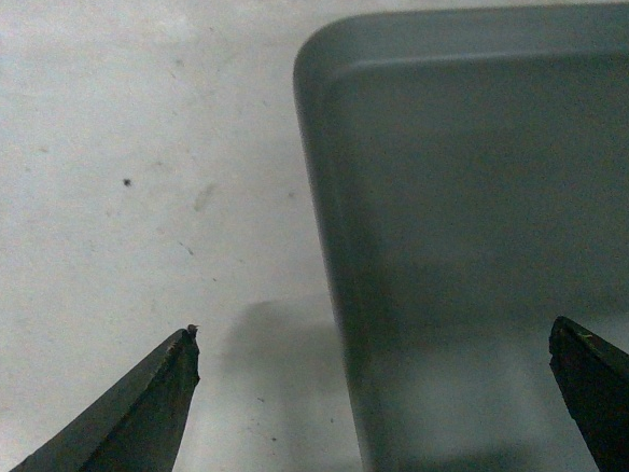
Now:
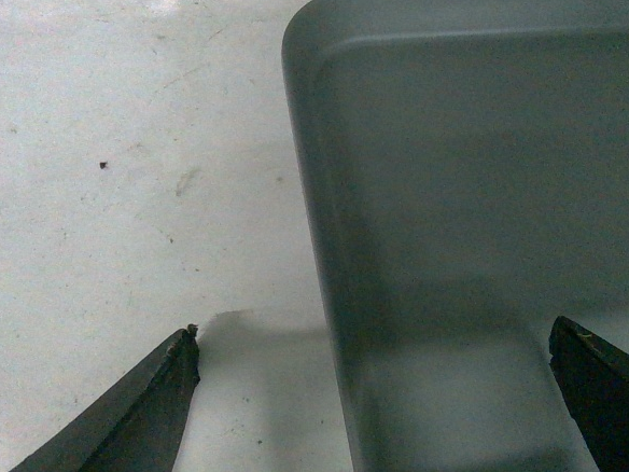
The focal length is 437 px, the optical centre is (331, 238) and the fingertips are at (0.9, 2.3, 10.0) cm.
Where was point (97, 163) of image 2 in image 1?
[121, 180]
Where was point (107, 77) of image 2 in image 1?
[129, 99]
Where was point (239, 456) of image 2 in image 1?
[256, 453]
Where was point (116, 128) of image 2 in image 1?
[138, 148]
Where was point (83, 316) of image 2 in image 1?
[110, 322]
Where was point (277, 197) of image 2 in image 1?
[289, 212]
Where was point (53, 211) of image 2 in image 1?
[81, 225]
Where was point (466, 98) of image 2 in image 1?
[464, 115]
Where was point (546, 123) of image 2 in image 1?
[539, 137]
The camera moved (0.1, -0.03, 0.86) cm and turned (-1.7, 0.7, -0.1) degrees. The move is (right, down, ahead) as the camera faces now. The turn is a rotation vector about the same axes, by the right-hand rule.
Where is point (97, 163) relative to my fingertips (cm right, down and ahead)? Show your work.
Match in image 1: (121, 180)
Lens distortion: small
Without the rotation = (121, 180) rotated by (1.7, -0.7, 0.1) degrees = (114, 166)
Parallax in x = 114 - 97 = 17 px
Pixels from centre = 114 - 331 = -217 px
Depth = (focal length * move right - pixels from centre * move ahead) / parallax = (437 * 0.1 - (-217) * 0.86) / 17 = (43.7 - (-186.62)) / 17 = 230.32 / 17 = 13.5 cm
Right of the camera = (x - centre x) * depth / focal length = (97 - 331) * 13.5 / 437 = -7.2 cm
Down from the camera = (y - centre y) * depth / focal length = (163 - 238) * 13.5 / 437 = -2.3 cm
From the fingertips = (right, down, depth) - fingertips = (-7.2, -2.3, 13.5) - (0.9, 2.3, 10.0) = (-8.1, -4.6, 3.5) cm
Between the fingers? no
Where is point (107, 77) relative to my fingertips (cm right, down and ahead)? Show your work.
Match in image 1: (129, 99)
Lens distortion: small
Without the rotation = (129, 99) rotated by (1.7, -0.7, 0.1) degrees = (121, 83)
Parallax in x = 121 - 107 = 14 px
Pixels from centre = 121 - 331 = -210 px
Depth = (focal length * move right - pixels from centre * move ahead) / parallax = (437 * 0.1 - (-210) * 0.86) / 14 = (43.7 - (-180.6)) / 14 = 224.3 / 14 = 16.0 cm
Right of the camera = (x - centre x) * depth / focal length = (107 - 331) * 16.0 / 437 = -8.2 cm
Down from the camera = (y - centre y) * depth / focal length = (77 - 238) * 16.0 / 437 = -5.9 cm
From the fingertips = (right, down, depth) - fingertips = (-8.2, -5.9, 16.0) - (0.9, 2.3, 10.0) = (-9.1, -8.2, 6.0) cm
Between the fingers? no
